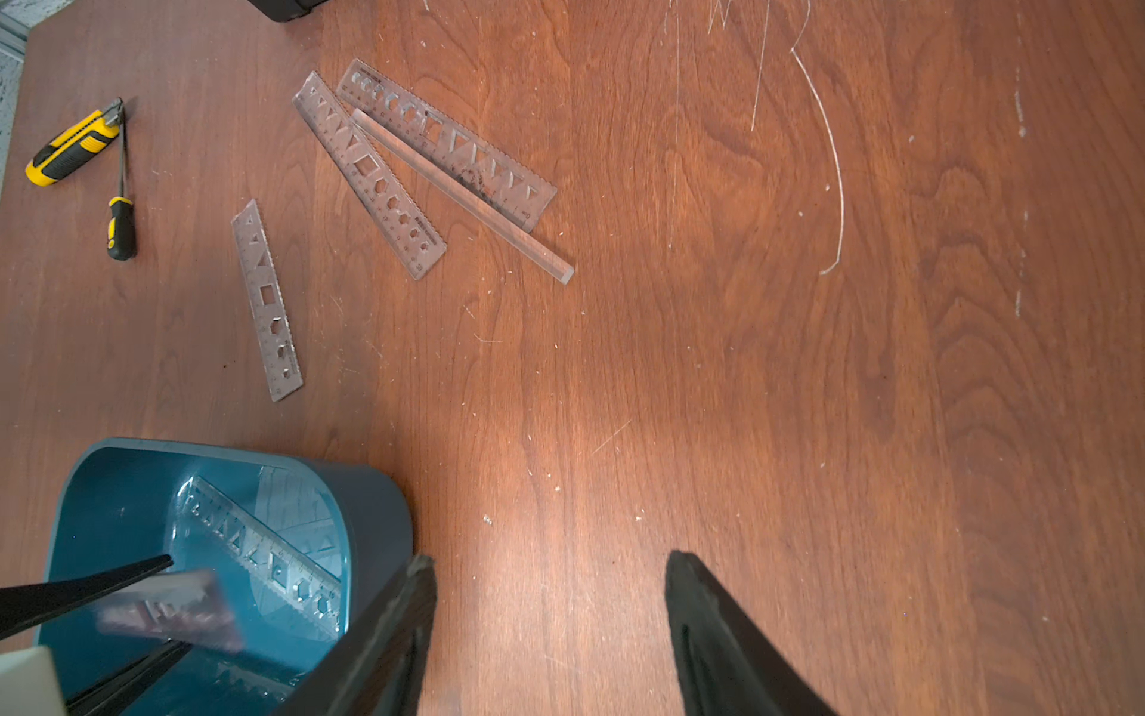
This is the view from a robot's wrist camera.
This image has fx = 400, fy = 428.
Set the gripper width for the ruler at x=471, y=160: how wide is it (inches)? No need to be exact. 1 inch
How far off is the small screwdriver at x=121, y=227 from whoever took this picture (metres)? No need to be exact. 0.36 metres
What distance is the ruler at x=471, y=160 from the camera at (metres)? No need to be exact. 0.26 metres
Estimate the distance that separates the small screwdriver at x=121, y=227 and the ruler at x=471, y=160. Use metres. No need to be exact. 0.35 metres
